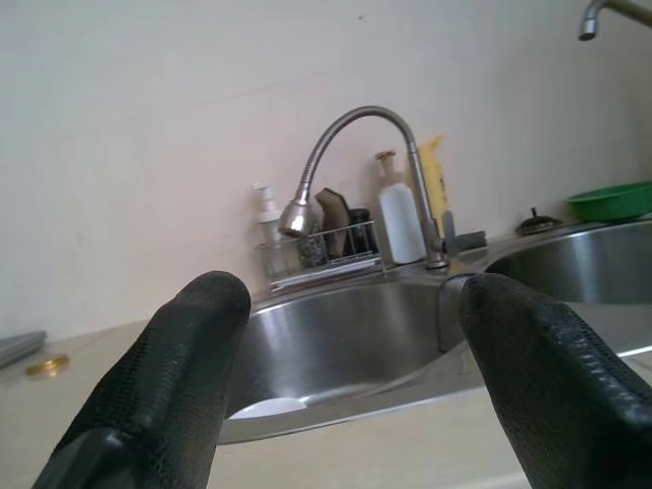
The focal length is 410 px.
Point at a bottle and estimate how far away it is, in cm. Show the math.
Pixel: (397, 201)
Opposite edges: (385, 152), (411, 262)
Size in the image = sqrt((411 - 385)**2 + (262 - 152)**2) = 113 px
Real size ~ 18.6 cm
Distance = focal length * real size / size in the image = 410 * 18.6 / 113 = 67.5 cm
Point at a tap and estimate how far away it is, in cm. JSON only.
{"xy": [295, 223], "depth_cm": 48.2}
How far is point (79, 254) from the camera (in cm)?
75.3
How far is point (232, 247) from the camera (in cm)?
73.8
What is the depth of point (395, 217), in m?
0.67
